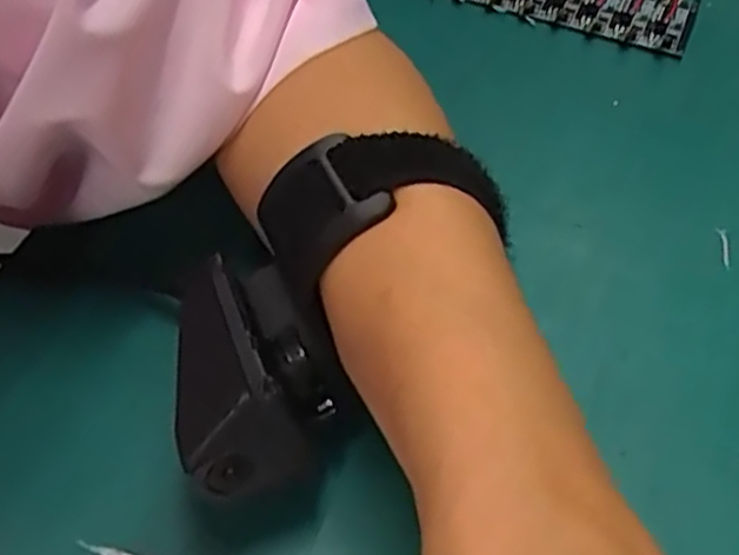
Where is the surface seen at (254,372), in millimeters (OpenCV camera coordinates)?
(-26, 22, 192)

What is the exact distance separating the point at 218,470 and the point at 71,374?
9.5 centimetres

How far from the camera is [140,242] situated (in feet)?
0.910

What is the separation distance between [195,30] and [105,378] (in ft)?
0.373

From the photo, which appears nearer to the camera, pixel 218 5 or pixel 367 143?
pixel 367 143

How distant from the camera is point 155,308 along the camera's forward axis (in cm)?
27.0

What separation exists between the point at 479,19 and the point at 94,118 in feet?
0.698

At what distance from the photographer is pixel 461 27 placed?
0.374 m

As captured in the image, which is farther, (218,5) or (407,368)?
(218,5)

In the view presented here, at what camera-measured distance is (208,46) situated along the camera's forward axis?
0.219m

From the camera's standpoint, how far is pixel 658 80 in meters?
0.339

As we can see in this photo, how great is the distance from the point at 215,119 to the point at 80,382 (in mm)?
100

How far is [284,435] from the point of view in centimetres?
19.4

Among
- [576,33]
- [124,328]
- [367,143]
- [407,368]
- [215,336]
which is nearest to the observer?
[407,368]

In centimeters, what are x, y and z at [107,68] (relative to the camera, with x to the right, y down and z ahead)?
(-6.4, -5.2, 20.3)

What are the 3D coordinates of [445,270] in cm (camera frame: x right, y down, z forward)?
(1.5, -0.1, 16.3)

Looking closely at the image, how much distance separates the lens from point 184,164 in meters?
0.230

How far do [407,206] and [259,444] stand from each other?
6.5 cm

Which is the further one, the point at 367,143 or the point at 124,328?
the point at 124,328

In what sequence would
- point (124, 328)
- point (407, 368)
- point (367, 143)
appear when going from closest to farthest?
point (407, 368) < point (367, 143) < point (124, 328)

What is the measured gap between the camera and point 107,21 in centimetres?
20.0

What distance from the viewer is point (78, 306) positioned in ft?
0.918

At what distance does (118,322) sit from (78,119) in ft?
0.277
